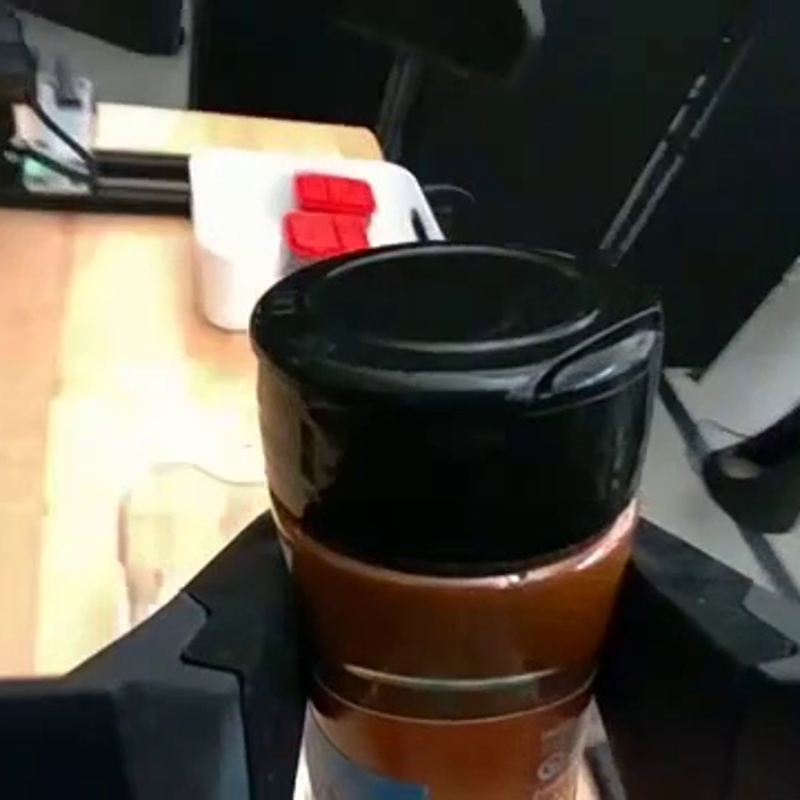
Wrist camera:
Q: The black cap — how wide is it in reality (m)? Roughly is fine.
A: 0.04 m
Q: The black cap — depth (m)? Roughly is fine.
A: 0.07 m
